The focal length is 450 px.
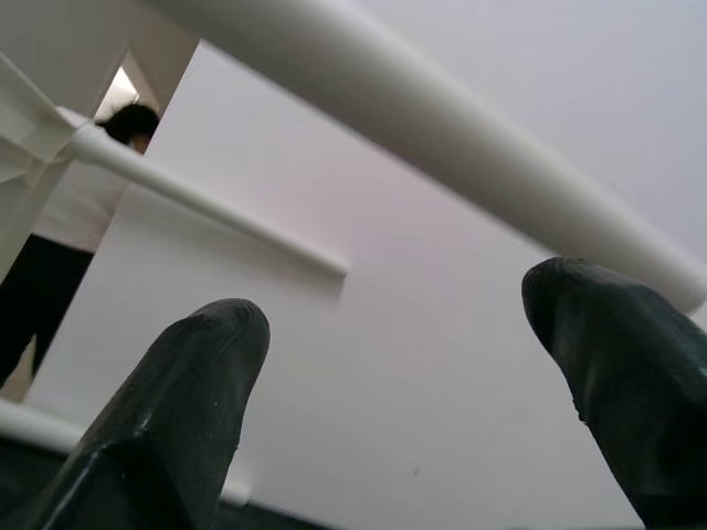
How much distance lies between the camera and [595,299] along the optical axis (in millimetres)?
75

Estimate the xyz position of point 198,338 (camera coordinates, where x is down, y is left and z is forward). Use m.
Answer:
(0.013, 0.025, 0.073)

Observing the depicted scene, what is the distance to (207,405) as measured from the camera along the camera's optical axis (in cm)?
7.0

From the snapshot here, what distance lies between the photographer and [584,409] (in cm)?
7.9

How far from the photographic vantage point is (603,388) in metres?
0.073

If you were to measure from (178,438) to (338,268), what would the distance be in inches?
19.08

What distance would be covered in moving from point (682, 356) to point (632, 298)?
1.2 cm

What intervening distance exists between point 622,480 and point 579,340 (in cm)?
2.3

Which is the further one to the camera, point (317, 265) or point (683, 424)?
point (317, 265)

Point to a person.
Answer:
(134, 123)

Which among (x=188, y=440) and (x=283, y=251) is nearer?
(x=188, y=440)

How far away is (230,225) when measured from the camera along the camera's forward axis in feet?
1.688

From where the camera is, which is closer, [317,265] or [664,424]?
[664,424]

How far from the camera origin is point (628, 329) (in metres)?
0.067

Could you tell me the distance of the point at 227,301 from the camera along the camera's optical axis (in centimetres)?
8.9

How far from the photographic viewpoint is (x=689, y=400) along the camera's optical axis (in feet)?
0.190

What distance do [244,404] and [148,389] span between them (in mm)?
31

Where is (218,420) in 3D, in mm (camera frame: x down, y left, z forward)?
(27, 23, 74)
